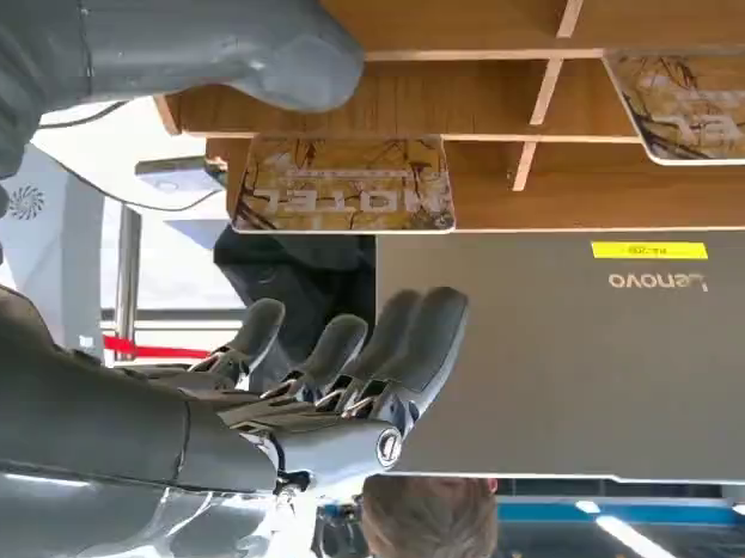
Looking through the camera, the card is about 136 millimetres away.
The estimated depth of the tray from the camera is 151 millimetres.
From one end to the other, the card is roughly 55 millimetres.
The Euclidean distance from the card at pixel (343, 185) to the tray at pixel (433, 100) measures 41 millimetres.
